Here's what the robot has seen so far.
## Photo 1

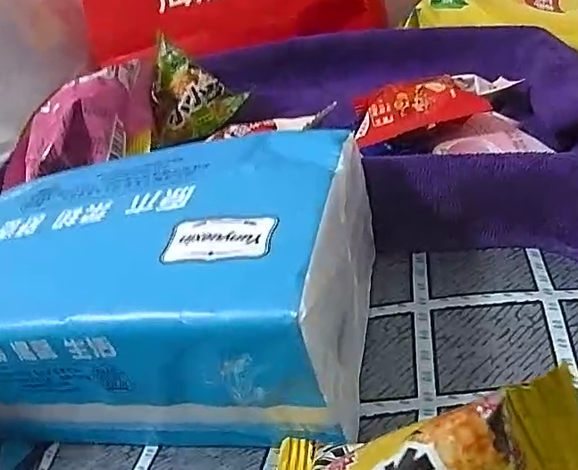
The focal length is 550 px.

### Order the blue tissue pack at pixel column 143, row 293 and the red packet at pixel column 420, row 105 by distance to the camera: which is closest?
the blue tissue pack

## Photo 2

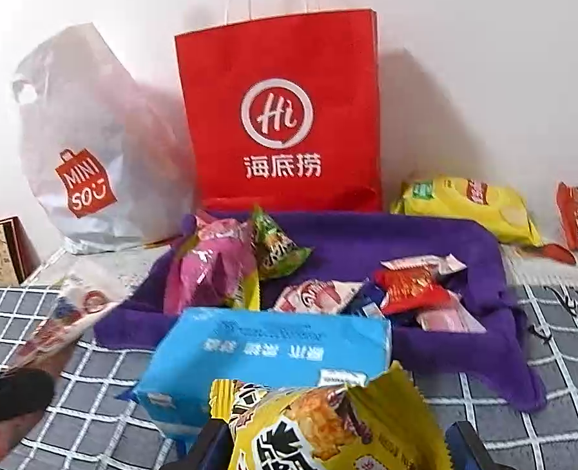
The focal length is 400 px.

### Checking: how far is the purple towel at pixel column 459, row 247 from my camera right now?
40.0 cm

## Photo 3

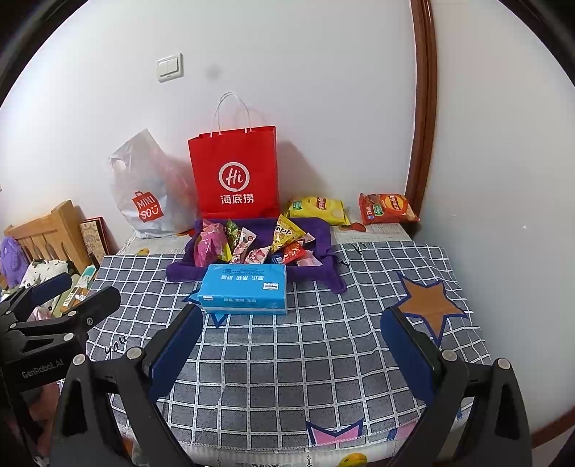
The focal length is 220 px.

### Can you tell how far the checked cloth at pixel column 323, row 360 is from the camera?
30.2 cm

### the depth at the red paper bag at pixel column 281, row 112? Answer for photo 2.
44.6 cm

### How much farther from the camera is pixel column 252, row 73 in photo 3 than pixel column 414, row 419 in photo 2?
44.0 cm

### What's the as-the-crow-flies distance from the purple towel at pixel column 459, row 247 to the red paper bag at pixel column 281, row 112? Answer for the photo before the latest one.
25.0 cm

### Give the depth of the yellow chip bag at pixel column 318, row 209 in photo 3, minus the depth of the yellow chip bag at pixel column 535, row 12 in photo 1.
29.0 cm

